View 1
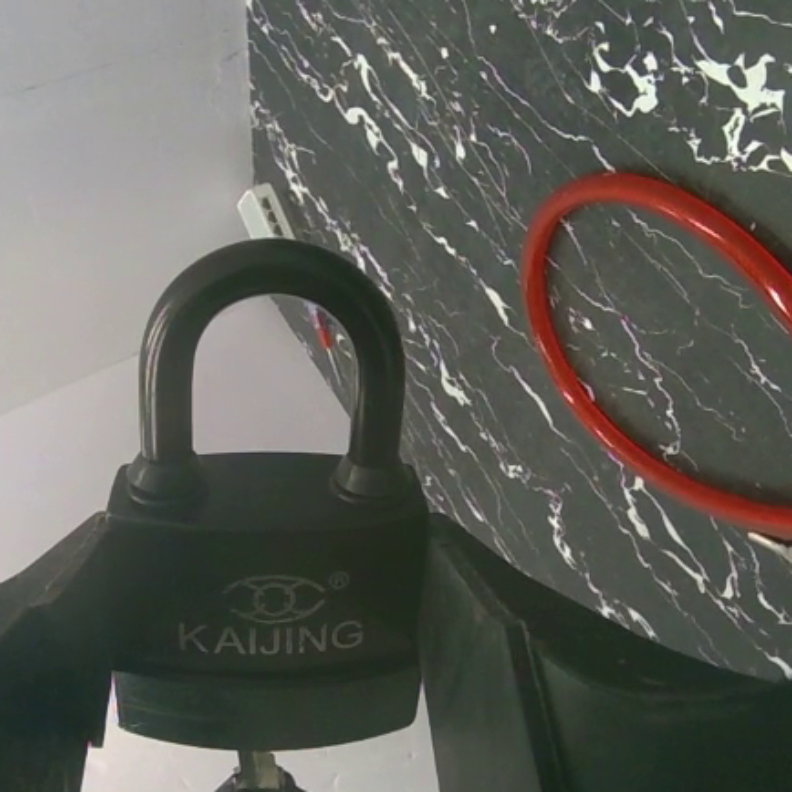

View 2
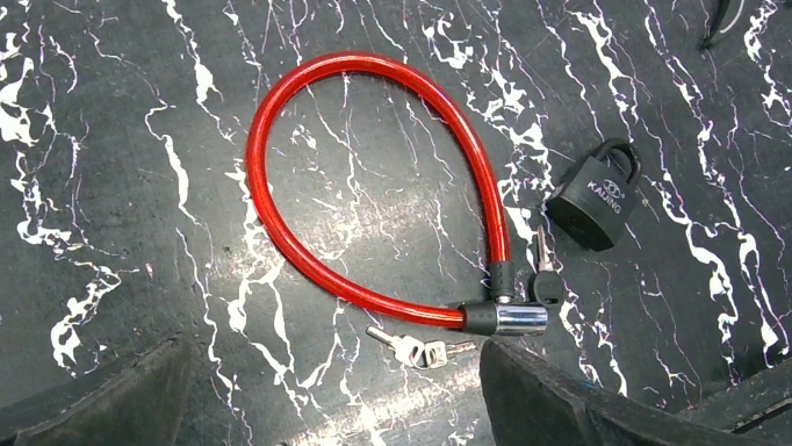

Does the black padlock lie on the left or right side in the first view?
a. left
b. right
a.
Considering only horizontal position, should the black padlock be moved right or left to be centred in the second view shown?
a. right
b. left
b.
